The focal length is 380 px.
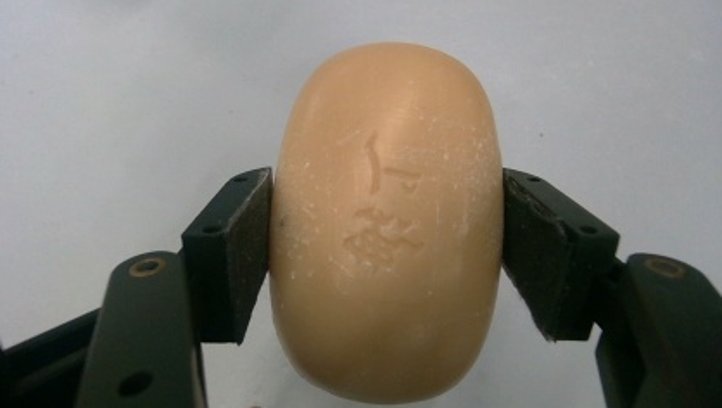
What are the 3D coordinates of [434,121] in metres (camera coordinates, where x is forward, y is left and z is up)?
(0.086, -0.017, 0.019)

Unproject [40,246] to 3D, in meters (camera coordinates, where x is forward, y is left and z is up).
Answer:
(0.172, 0.149, -0.020)

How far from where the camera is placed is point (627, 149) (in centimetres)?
16.9

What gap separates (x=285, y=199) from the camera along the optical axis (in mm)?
90

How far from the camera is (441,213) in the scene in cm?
8.2

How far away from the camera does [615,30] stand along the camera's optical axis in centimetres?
18.0

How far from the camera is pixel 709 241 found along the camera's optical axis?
16.1 cm

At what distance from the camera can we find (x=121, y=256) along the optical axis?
170 millimetres

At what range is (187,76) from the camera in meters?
0.184

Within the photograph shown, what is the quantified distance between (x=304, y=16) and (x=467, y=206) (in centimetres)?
14.9

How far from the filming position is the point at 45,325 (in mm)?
166

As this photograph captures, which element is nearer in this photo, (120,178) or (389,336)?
(389,336)

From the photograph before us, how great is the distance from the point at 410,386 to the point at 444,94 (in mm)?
68

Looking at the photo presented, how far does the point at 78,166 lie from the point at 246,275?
0.493ft

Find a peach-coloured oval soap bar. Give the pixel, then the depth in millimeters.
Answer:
(386,256), 79 millimeters

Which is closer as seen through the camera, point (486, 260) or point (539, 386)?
point (486, 260)

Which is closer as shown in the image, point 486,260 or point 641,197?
point 486,260

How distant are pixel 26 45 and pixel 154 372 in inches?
8.88
